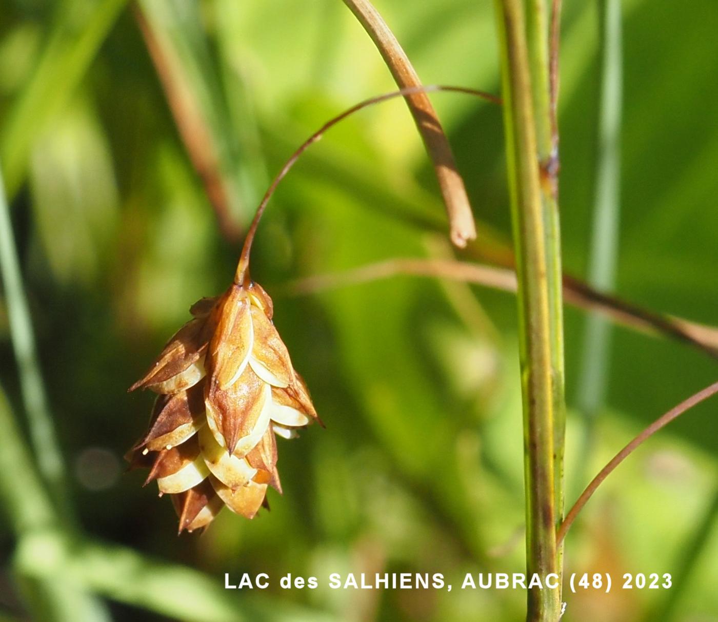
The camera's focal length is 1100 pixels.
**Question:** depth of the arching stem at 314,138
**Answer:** Depth: 5.6 centimetres.

